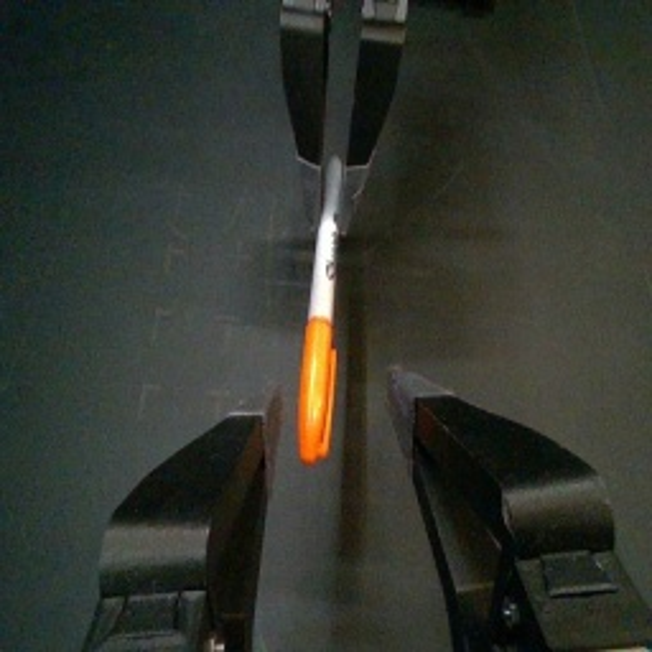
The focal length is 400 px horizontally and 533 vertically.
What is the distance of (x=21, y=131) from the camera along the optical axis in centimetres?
33.2

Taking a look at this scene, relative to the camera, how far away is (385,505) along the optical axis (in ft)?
0.789

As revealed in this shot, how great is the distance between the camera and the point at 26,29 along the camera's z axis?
0.372 meters

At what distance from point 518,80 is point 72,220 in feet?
1.274

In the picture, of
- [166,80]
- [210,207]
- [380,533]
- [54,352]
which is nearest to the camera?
[380,533]

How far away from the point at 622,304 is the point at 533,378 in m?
0.086

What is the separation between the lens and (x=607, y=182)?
1.054 feet

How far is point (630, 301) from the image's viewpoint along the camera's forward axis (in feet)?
0.939

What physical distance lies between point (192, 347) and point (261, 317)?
49 mm

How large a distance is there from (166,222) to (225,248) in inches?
1.97

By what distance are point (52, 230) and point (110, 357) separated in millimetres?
100

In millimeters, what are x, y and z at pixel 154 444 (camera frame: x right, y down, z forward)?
(-108, 54, 251)

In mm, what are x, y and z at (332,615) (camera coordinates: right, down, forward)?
(4, 119, 222)

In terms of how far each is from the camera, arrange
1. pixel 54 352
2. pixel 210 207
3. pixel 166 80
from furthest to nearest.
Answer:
pixel 166 80
pixel 210 207
pixel 54 352

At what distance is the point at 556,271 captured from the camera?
294 millimetres

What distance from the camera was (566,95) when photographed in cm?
35.2

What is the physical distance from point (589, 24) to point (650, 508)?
34.2cm

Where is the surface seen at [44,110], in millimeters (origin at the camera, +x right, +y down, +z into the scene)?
(-242, -142, 340)

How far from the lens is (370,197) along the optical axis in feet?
1.026

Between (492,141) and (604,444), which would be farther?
(492,141)

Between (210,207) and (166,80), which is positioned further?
(166,80)

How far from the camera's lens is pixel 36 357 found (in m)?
0.268

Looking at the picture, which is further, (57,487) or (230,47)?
(230,47)
